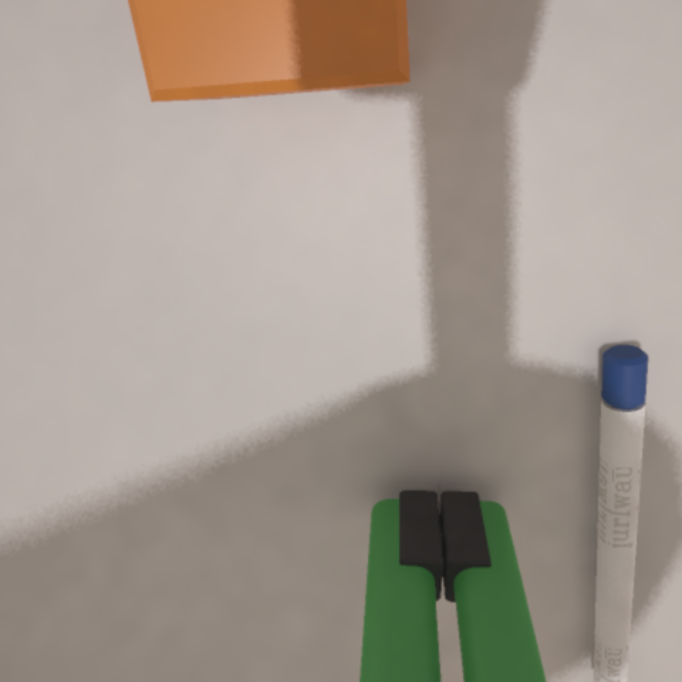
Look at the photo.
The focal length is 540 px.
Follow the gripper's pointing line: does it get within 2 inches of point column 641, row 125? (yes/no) No
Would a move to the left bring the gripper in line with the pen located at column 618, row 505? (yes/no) No
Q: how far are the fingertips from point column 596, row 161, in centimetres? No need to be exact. 8 centimetres
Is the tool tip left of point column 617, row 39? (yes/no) Yes
